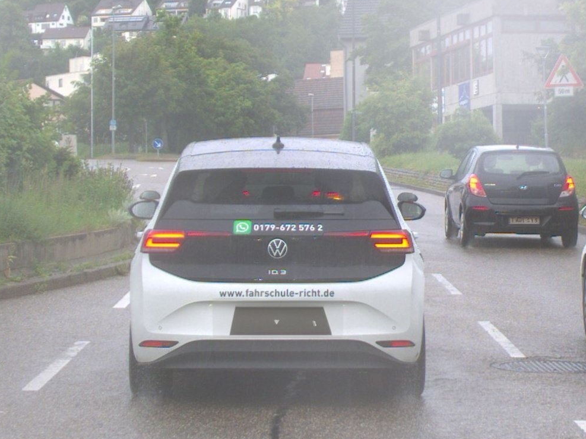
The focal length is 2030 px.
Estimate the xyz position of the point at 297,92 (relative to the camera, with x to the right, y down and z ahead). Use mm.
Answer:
(26, -701, 11280)

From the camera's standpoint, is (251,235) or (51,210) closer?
(251,235)

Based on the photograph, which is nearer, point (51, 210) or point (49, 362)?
point (49, 362)

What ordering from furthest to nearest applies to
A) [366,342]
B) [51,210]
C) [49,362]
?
[51,210], [49,362], [366,342]

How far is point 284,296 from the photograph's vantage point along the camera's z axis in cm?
1121

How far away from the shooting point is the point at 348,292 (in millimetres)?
11197

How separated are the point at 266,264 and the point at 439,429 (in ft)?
4.33

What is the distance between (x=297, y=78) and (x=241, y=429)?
195 centimetres

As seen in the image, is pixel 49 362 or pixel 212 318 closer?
pixel 212 318

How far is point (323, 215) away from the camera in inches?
445

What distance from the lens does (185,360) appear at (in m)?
11.2

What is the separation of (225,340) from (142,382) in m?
0.54

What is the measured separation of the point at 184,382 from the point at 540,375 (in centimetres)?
306

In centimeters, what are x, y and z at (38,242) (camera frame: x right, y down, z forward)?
(-258, 24, 2071)

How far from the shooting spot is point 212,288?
11270 mm

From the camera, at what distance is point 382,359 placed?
11.3m

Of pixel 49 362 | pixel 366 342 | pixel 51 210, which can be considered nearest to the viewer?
pixel 366 342

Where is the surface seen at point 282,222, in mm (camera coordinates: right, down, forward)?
(-60, 15, 11320)

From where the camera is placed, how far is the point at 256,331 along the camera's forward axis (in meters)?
11.2

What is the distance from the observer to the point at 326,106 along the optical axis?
11.3m

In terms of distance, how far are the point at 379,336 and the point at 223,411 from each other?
0.98 metres

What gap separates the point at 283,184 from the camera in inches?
447

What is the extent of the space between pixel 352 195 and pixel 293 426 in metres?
1.33
